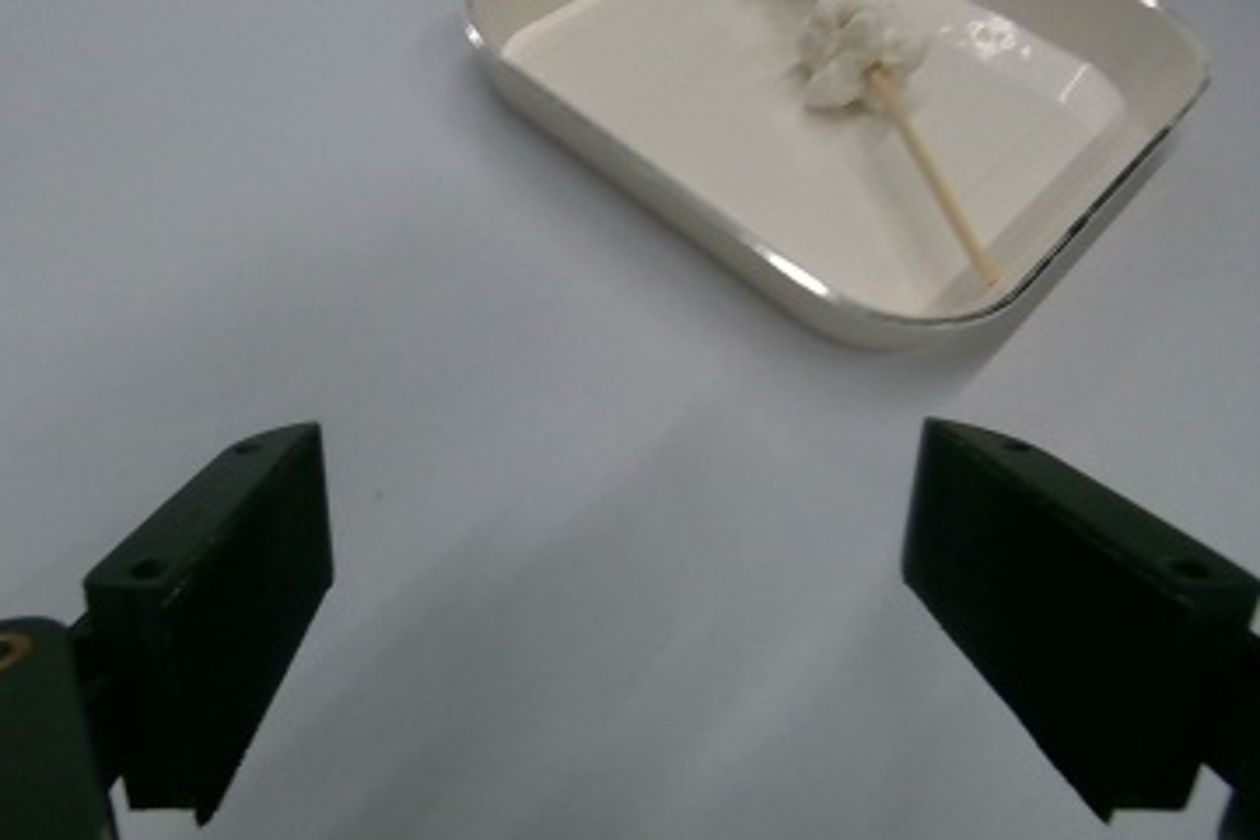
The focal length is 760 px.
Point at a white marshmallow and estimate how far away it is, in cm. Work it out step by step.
Pixel: (859, 36)
Edges: (803, 54), (925, 54)
Span in the image = 925 - 803 = 122 px
Real span ~ 3.1 cm
Distance = focal length * real span / span in the image = 760 * 3.1 / 122 = 19.3 cm
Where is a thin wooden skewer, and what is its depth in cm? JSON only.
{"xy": [883, 82], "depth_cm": 19.7}
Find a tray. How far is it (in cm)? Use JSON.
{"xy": [1058, 82], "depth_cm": 20.8}
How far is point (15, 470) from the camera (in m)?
0.14
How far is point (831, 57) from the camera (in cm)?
20.3
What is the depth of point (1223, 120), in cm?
20.7
